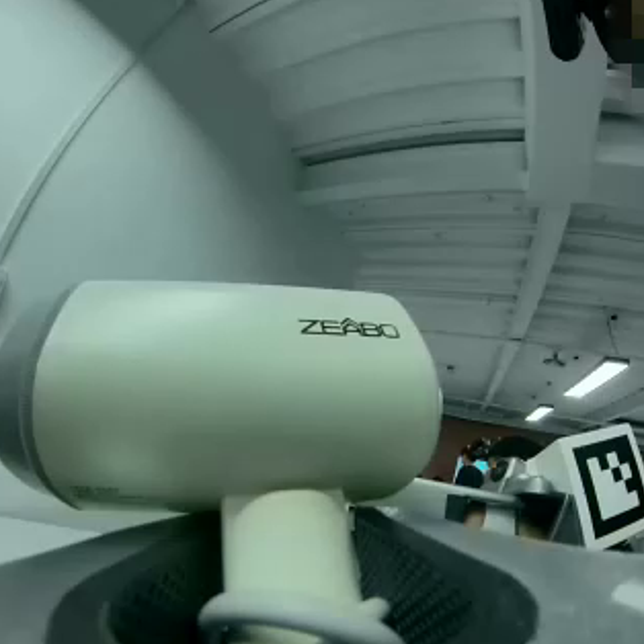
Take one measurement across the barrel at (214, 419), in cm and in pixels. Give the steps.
True size ~ 7.2 cm
Edge pixels: (214, 284), (214, 505)
Apparent size = 505 - 284 = 221 px
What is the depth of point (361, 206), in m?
1.710
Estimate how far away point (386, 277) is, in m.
2.359
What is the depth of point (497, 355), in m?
2.862
